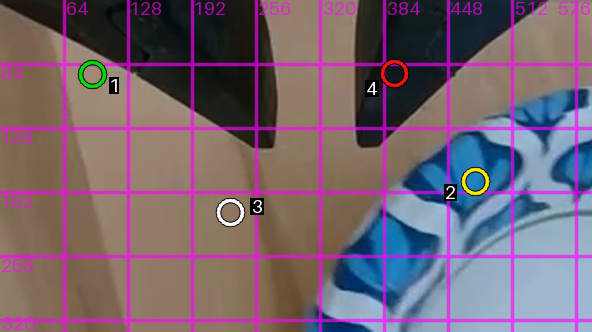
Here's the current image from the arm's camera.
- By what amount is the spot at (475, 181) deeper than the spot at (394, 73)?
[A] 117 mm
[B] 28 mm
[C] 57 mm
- C
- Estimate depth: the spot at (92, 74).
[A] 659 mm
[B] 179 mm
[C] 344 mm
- B
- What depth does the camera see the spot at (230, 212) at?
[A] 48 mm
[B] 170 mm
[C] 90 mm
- B
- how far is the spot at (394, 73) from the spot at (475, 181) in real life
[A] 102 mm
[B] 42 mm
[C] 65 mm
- C
